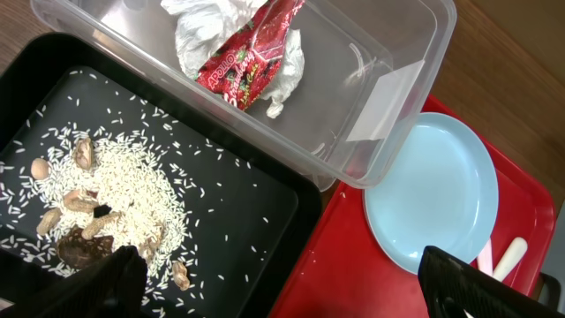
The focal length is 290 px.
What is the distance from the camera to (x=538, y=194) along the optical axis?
38.2 cm

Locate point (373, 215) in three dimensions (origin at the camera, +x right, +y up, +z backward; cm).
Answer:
(10.1, -6.2, -31.9)

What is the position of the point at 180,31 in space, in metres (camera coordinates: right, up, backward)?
(-0.093, 0.117, -0.260)

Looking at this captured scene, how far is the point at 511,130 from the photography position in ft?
1.283

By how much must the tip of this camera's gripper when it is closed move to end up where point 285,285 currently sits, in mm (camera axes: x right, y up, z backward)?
(4, -82, -167)

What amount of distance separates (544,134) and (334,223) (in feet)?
1.154

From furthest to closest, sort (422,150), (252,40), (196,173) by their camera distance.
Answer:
(422,150) > (196,173) > (252,40)

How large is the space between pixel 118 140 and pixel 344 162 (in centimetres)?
20.7

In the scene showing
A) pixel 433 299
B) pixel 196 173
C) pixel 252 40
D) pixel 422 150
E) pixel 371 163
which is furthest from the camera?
pixel 422 150

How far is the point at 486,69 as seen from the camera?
38.6cm

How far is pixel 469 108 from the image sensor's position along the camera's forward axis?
37.3 cm

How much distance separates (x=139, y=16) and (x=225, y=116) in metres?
0.142

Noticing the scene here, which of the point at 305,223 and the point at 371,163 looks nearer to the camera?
the point at 371,163

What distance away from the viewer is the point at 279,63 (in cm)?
25.3

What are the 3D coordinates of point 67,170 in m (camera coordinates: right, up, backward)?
(-0.185, -0.009, -0.243)

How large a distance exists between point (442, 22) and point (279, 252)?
257 mm

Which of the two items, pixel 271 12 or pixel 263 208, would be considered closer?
pixel 271 12

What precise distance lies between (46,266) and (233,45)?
243 mm

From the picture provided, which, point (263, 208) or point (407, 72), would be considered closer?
point (407, 72)

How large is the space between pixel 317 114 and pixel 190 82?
6.07 inches

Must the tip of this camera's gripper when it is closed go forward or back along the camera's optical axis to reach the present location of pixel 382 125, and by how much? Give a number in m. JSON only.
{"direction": "forward", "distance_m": 0.151}

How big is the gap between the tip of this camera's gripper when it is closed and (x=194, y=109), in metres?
0.191

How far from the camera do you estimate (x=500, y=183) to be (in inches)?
14.78

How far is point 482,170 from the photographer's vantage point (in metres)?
0.351

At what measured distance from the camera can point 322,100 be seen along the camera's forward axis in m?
0.312

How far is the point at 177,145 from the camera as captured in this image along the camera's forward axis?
0.887 ft

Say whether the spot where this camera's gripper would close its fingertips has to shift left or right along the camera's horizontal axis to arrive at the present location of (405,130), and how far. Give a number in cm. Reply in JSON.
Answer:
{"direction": "right", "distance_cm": 9.6}
